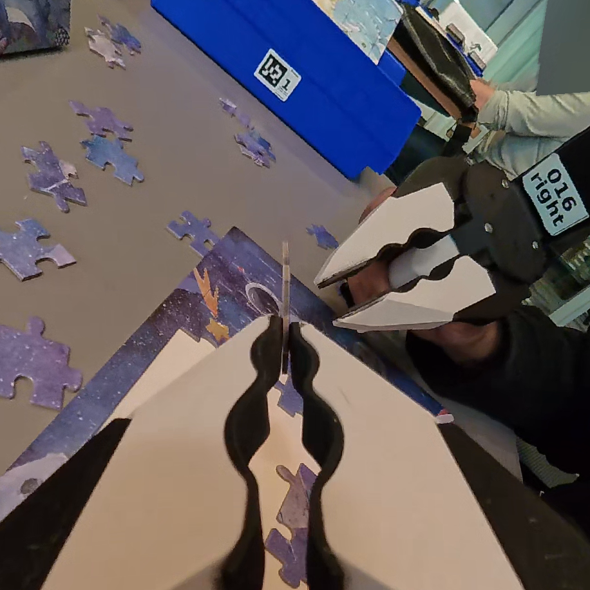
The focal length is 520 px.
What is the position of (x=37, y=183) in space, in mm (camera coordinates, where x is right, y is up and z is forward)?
(-122, 49, 257)

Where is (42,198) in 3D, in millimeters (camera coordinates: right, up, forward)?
(-120, 42, 256)

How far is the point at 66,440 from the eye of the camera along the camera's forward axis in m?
0.174

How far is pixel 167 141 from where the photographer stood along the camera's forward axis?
384 mm

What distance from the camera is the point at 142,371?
21.8 cm

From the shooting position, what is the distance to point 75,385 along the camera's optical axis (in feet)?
0.631

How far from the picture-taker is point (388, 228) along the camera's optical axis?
0.829ft

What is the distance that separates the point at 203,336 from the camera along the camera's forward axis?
0.857ft

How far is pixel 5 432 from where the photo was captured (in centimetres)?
16.3

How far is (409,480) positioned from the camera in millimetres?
79

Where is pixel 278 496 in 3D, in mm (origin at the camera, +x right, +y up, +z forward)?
(-8, -91, 218)

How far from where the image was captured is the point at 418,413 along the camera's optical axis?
9.5 centimetres
